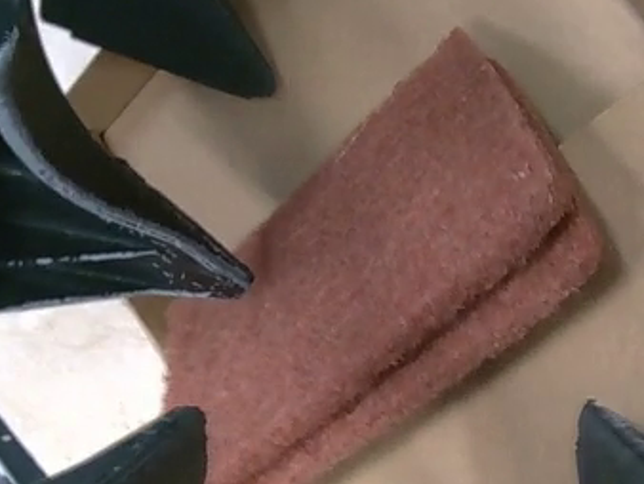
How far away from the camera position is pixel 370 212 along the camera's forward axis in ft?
0.71

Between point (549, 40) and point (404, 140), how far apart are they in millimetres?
60

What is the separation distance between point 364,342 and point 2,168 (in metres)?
0.10

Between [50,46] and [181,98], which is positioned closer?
[181,98]

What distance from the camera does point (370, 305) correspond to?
20.4 centimetres

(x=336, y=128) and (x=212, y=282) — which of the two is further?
(x=336, y=128)

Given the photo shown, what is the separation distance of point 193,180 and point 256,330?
99 millimetres

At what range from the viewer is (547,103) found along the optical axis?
238mm

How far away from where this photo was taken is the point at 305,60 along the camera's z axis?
0.28m

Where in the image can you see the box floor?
(391, 435)

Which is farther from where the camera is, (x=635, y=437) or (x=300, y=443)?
(x=300, y=443)

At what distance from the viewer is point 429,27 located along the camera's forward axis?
257 mm

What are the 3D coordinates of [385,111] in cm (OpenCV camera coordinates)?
(2.0, -3.9, 23.1)

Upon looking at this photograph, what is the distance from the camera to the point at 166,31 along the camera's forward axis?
25.8 centimetres

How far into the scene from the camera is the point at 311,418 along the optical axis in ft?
0.68

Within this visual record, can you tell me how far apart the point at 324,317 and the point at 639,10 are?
0.428ft

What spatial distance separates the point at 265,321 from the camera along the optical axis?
0.754 ft

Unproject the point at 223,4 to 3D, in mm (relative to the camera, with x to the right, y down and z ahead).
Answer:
(-30, -74, 250)
